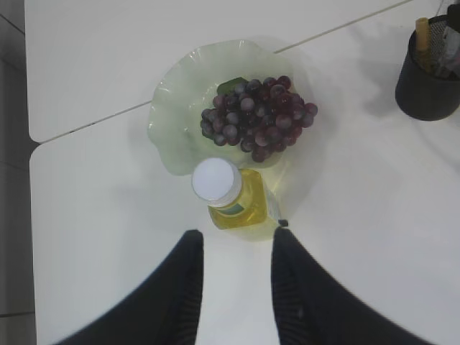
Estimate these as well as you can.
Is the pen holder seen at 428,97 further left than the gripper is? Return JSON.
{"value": false}
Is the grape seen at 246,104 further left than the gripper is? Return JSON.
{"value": false}
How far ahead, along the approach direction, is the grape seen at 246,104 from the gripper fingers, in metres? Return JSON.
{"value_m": 0.347}
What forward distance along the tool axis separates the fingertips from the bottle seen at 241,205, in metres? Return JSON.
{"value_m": 0.193}
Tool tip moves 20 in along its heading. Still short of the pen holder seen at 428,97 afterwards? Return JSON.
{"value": false}
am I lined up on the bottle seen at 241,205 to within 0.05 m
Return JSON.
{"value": false}
